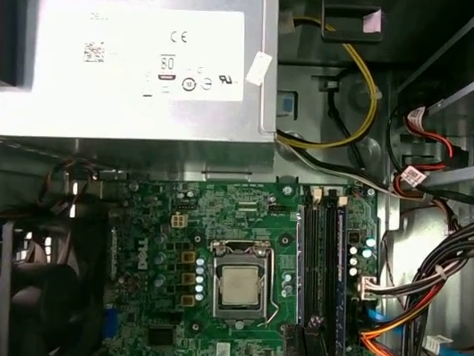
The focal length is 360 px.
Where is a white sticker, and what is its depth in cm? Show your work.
Pixel: (258, 71)
Opposite edges: (252, 84), (264, 53)
Apparent size = sqrt((264 - 252)^2 + (84 - 53)^2) = 33 px
Actual size ≈ 1.6 cm
Depth = focal length * actual size / apparent size = 360 * 1.6 / 33 = 17.5 cm
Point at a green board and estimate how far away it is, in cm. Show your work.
Pixel: (160, 302)
Opposite edges: (110, 279), (295, 282)
Apparent size = sqrt((295 - 110)^2 + (282 - 279)^2) = 185 px
Actual size ≈ 15.8 cm
Depth = focal length * actual size / apparent size = 360 * 15.8 / 185 = 30.7 cm
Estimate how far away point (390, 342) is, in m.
0.299
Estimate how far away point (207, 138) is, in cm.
16.6
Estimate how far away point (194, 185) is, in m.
0.307
